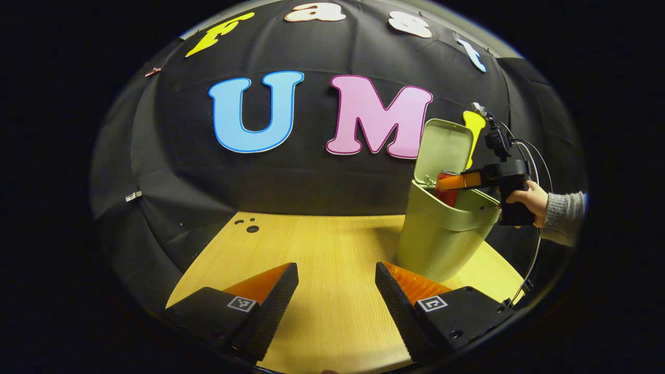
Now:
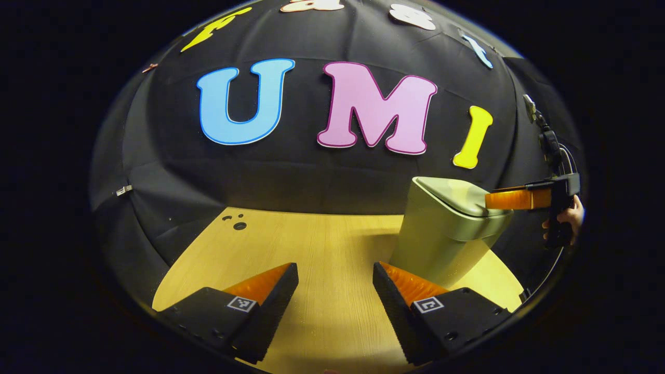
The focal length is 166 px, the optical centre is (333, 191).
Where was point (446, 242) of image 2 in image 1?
[441, 233]
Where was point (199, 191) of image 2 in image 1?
[211, 197]
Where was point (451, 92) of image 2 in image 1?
[445, 99]
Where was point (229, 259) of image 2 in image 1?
[246, 260]
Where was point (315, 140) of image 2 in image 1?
[324, 148]
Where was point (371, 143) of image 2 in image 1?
[374, 150]
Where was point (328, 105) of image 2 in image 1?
[335, 116]
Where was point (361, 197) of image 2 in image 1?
[366, 199]
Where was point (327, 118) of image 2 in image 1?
[335, 128]
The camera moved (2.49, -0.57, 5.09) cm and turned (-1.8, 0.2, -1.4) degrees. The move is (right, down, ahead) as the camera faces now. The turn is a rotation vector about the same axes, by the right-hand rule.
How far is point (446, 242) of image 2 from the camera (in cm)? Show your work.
Match in image 1: (441, 233)
Lens distortion: too large to triangulate
Depth by eye ≈ 20.7 cm
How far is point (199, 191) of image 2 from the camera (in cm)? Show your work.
Match in image 1: (211, 197)
Lens distortion: too large to triangulate
Depth by eye ≈ 53.6 cm
